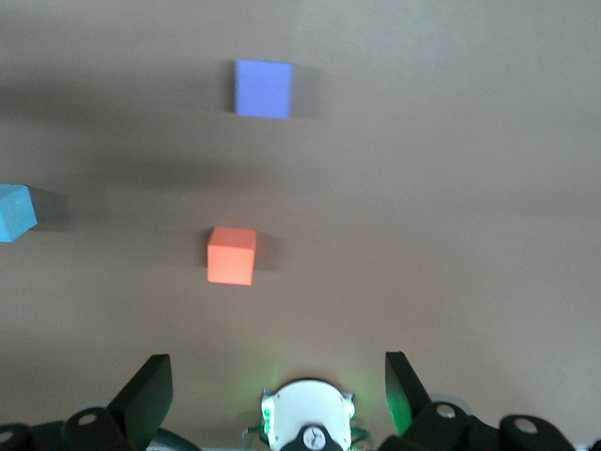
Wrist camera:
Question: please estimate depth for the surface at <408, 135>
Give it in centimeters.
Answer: 49.3 centimeters

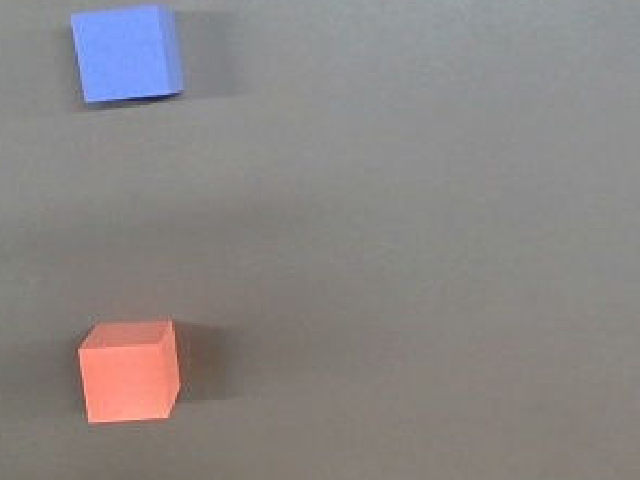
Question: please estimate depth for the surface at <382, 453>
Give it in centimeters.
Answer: 70.4 centimeters

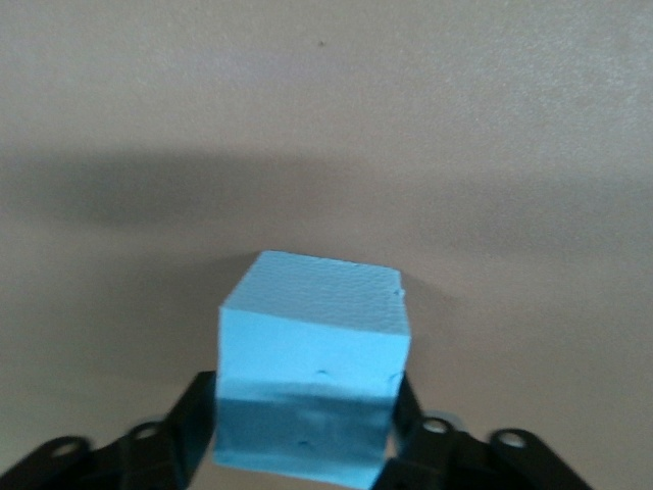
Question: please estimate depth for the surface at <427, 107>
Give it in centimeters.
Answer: 14.9 centimeters

